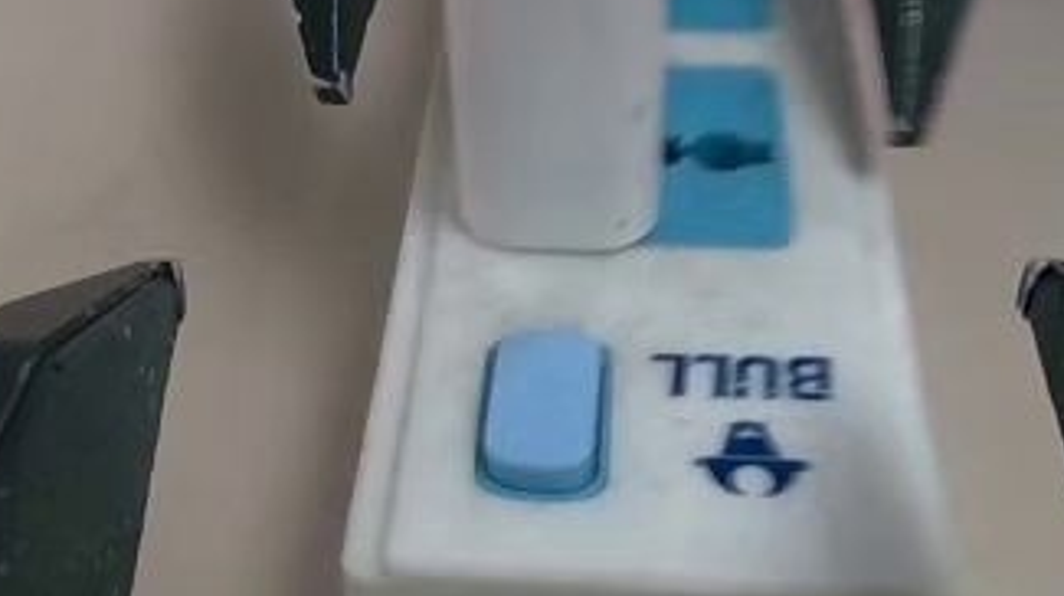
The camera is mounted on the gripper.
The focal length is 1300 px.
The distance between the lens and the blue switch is 12.4cm.
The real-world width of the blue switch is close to 1.2cm.
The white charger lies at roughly 11.9cm from the camera.
